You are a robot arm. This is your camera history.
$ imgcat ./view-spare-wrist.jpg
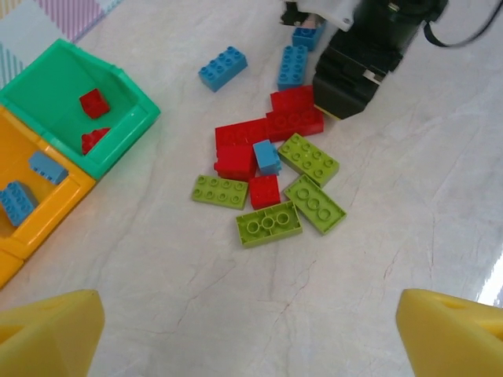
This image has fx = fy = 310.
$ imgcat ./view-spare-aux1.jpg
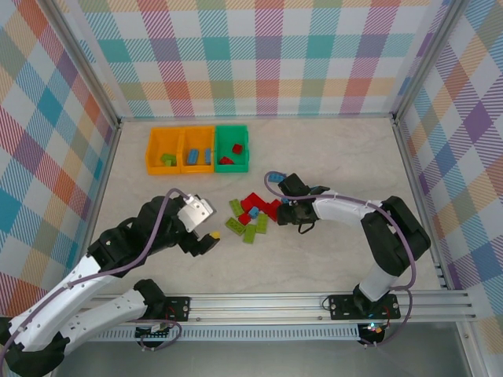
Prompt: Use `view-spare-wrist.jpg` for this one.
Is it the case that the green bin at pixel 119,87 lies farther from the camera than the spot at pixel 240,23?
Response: no

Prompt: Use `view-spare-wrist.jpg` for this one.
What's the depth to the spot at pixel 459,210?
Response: The depth is 12.0 inches.

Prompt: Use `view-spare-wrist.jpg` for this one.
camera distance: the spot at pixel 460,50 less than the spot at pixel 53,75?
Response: yes

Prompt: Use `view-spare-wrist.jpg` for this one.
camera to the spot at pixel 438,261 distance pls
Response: Maybe 11.4 inches.

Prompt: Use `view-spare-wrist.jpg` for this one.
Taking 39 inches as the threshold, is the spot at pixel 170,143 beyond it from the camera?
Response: no

